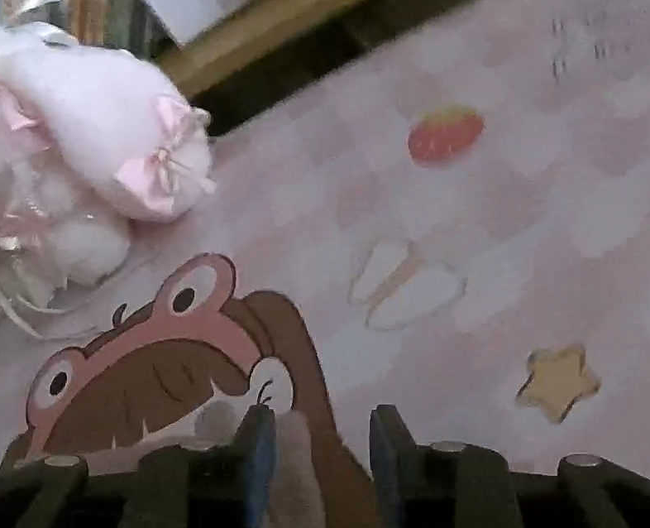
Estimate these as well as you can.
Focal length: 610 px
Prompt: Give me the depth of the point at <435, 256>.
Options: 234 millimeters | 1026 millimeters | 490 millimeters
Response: 234 millimeters

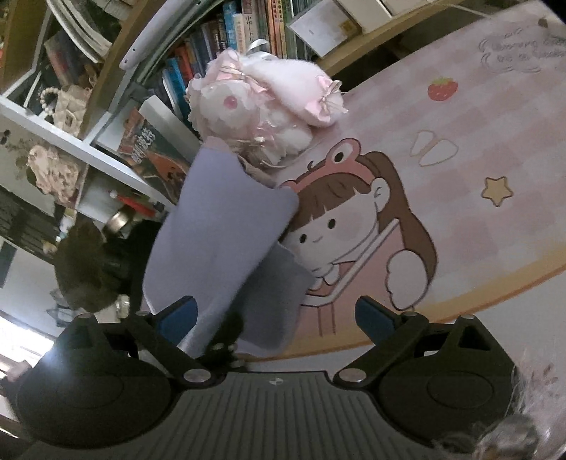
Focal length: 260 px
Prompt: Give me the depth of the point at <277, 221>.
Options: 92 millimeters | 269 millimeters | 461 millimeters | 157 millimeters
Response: 269 millimeters

